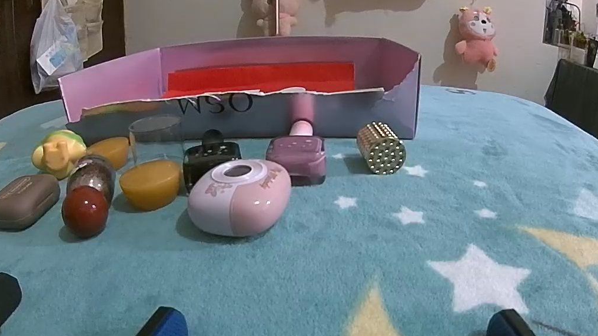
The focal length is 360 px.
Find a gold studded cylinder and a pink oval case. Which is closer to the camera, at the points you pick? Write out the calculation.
Gold studded cylinder: pixel (380, 146), depth ≈ 21.4 cm
Pink oval case: pixel (239, 199), depth ≈ 14.9 cm
Comparison: 14.9 < 21.4
Answer: pink oval case
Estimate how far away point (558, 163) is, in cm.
25.3
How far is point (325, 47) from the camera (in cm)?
43.8
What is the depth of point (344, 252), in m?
0.153
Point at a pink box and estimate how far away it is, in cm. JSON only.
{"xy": [108, 95], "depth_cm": 32.1}
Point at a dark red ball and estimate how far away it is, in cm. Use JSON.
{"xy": [86, 204], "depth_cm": 14.8}
